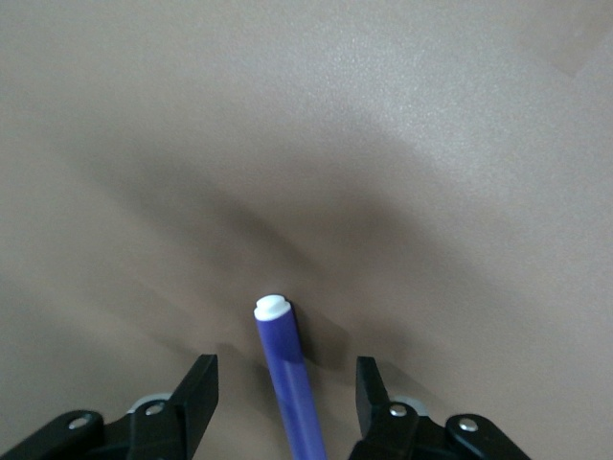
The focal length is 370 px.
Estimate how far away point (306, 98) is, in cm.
13.7
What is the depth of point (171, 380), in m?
0.174
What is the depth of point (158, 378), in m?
0.174
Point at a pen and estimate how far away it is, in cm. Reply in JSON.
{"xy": [285, 363], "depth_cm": 15.5}
